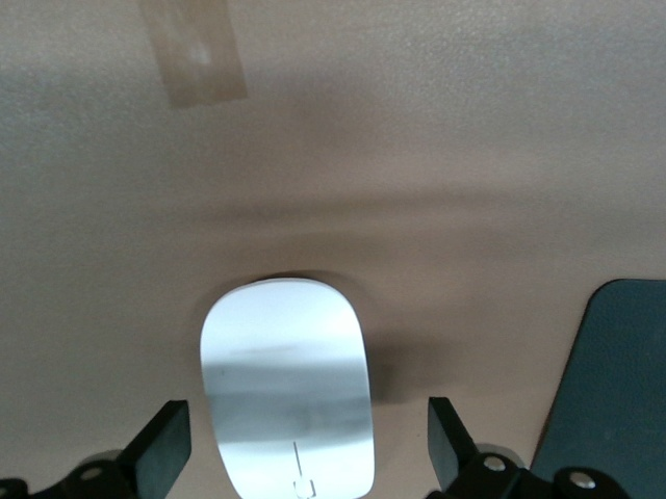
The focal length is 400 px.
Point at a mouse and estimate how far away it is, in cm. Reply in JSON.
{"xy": [285, 363], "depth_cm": 14.8}
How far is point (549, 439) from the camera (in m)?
0.185
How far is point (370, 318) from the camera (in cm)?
15.6
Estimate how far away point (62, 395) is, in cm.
16.2
